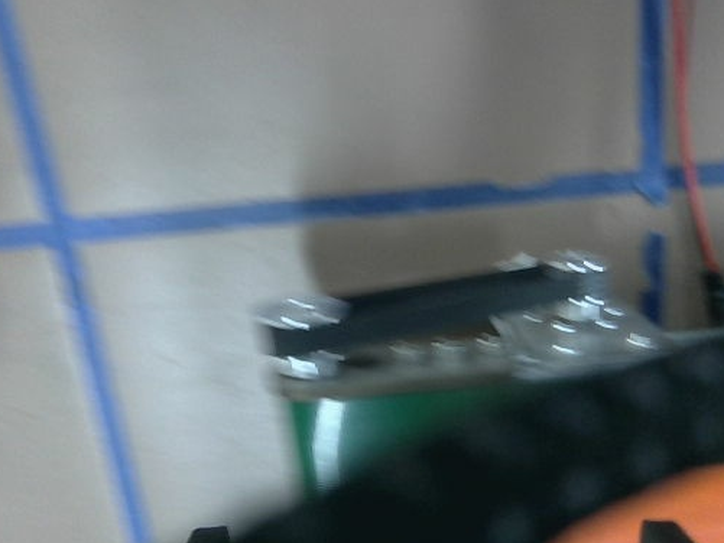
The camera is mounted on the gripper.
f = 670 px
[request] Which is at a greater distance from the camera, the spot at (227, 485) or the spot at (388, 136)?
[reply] The spot at (227, 485).
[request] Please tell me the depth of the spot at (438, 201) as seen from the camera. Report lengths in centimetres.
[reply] About 27.2 cm.
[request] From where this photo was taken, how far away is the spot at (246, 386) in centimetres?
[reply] About 29.3 cm.
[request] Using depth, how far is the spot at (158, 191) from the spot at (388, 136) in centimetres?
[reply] About 9.4 cm.
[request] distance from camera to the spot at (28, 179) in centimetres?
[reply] About 27.0 cm.
